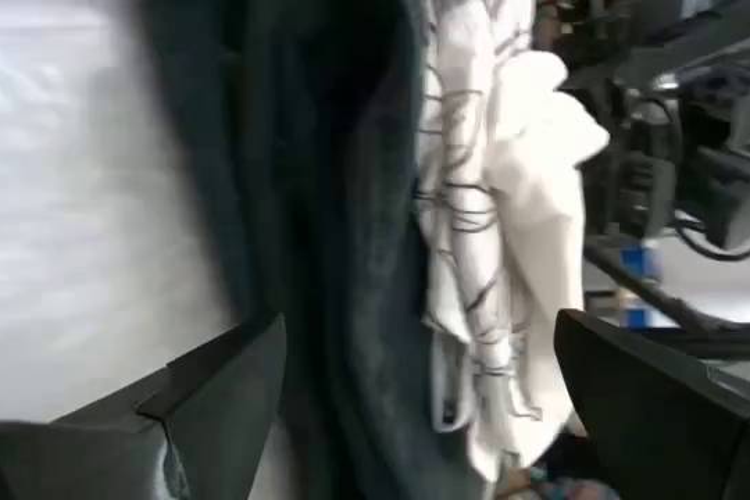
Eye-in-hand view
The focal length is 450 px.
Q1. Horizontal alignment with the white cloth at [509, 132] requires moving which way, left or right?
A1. Right

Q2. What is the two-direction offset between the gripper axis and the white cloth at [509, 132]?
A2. Right 4.1 centimeters / up 4.0 centimeters

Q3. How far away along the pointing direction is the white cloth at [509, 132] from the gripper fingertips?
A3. 8.9 centimeters

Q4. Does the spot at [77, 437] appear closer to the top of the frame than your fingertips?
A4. No

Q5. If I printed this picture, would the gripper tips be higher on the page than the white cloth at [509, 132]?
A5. No

